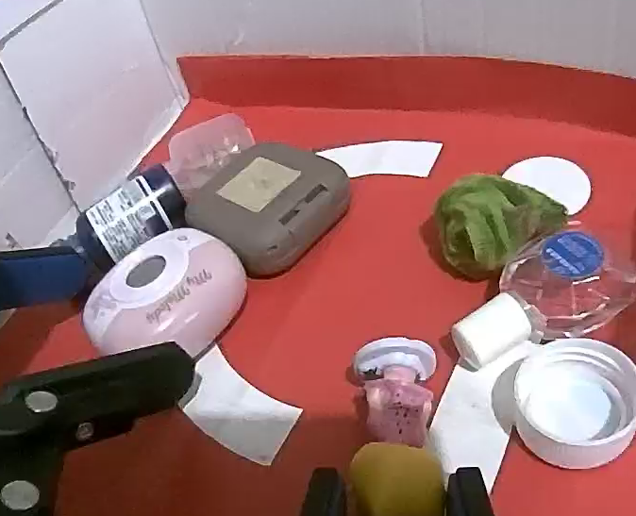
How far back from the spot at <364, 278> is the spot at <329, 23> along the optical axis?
42mm.
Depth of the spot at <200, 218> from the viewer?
194mm.
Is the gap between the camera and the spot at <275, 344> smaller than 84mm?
No.
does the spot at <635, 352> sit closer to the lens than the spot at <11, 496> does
No.
